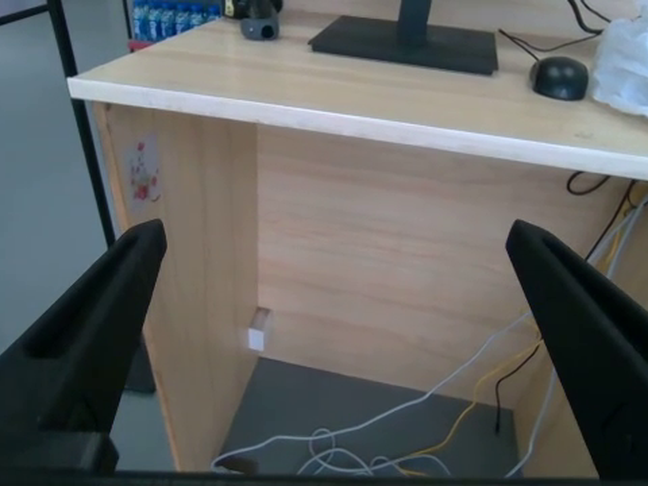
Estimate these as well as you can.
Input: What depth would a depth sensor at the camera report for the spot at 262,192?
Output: 939mm.
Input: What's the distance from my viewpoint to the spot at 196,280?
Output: 734mm.
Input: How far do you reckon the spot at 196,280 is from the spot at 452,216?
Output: 513mm.
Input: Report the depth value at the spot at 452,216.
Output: 895mm.
